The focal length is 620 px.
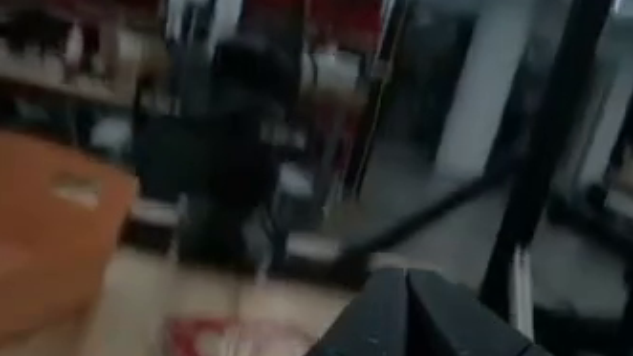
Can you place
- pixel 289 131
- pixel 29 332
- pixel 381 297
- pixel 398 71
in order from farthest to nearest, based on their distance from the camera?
pixel 398 71 > pixel 289 131 > pixel 29 332 > pixel 381 297

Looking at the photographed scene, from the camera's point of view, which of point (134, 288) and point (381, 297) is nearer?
point (381, 297)

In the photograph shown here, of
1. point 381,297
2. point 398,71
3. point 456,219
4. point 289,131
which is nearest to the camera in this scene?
point 381,297

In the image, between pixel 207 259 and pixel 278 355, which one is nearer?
pixel 278 355

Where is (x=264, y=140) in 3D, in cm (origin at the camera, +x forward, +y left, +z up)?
(59.2, 4.8, 3.5)

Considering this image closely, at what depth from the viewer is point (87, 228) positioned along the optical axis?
60.8cm

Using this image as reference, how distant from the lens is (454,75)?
4010mm

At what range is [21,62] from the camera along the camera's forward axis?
9.276 feet

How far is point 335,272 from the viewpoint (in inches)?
31.52

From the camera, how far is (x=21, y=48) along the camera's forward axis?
3091 millimetres

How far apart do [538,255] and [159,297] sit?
500 millimetres

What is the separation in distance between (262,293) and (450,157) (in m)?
3.498

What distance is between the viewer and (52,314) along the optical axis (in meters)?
0.536

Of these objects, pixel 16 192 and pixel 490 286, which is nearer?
pixel 16 192

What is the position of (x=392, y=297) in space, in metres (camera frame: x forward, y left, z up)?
(0.088, -0.011, -0.017)

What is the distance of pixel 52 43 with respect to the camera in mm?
3193

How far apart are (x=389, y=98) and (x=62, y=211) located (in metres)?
3.491

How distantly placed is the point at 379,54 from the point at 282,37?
11.079 feet

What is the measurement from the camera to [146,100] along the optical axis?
61.2 cm

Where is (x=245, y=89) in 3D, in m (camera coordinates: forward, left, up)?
(0.613, 0.068, 0.087)

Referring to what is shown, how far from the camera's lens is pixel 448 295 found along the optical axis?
88mm

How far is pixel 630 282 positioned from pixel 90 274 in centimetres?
67.6

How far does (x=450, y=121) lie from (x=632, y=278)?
3322 millimetres
